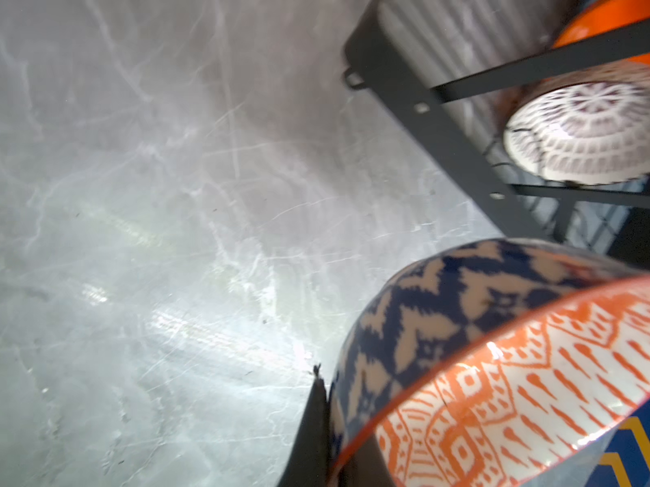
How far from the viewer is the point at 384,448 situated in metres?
0.064

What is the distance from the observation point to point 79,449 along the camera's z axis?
0.679 ft

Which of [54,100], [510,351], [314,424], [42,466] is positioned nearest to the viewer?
[314,424]

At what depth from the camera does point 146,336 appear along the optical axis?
20.4 cm

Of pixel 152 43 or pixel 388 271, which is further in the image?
pixel 388 271

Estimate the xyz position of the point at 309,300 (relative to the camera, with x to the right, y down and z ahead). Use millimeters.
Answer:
(-13, 47, 241)

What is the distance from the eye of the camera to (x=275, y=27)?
0.616 ft

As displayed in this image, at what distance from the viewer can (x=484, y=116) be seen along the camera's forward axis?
0.853 ft

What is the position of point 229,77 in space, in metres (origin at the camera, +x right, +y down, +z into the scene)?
(-0.064, -0.105, 0.186)

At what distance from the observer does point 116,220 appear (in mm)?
183

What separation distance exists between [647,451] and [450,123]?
81.6 centimetres

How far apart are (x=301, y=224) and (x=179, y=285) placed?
0.324 ft

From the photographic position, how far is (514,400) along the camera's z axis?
111 millimetres

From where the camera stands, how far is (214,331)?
0.220m

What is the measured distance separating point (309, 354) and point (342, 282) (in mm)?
68

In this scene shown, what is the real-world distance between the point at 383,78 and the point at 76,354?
0.882ft

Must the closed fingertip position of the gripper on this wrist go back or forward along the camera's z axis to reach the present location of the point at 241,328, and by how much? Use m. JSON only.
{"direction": "forward", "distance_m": 0.131}

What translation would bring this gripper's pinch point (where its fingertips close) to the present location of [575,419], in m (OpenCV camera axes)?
(0.092, 0.013, 0.006)

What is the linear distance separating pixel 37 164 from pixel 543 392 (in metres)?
0.279

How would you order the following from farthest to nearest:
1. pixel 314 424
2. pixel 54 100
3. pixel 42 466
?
pixel 42 466 → pixel 54 100 → pixel 314 424

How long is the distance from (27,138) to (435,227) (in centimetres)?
30.4

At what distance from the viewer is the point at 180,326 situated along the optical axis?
0.210 m

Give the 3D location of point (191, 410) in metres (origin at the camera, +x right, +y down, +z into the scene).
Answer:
(-0.107, 0.126, 0.228)

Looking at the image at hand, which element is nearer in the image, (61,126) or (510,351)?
(510,351)

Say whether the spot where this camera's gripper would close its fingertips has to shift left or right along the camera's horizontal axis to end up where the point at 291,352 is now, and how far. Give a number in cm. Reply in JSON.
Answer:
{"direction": "left", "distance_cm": 3.2}

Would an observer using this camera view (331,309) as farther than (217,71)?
Yes

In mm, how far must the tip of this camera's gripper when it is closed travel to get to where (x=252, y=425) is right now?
198
